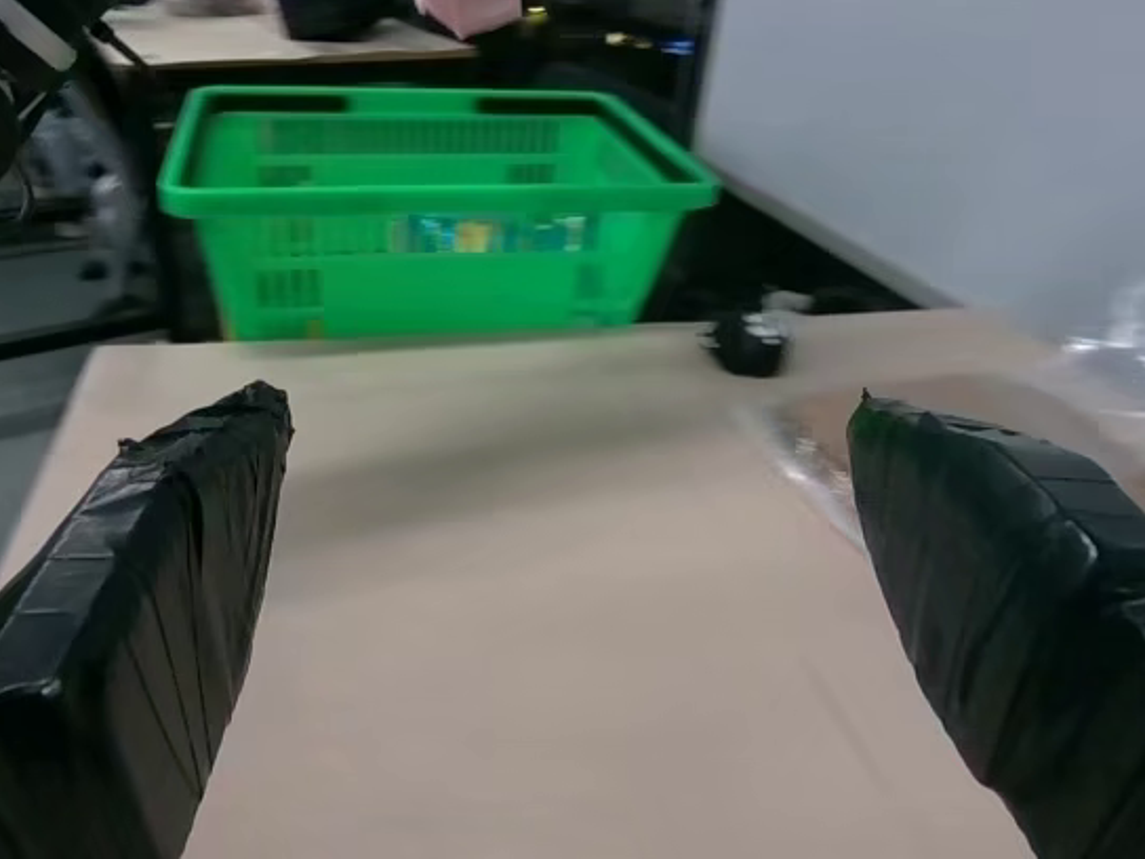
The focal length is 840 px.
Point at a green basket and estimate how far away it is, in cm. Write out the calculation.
Pixel: (339, 247)
Opposite edges: (169, 213), (680, 213)
Apparent size = 680 − 169 = 511 px
Real size ≈ 36.9 cm
Depth = focal length × real size ÷ apparent size = 840 × 36.9 ÷ 511 = 60.7 cm
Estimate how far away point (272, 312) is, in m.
0.620
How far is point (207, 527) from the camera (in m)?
0.074
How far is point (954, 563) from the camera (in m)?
0.078
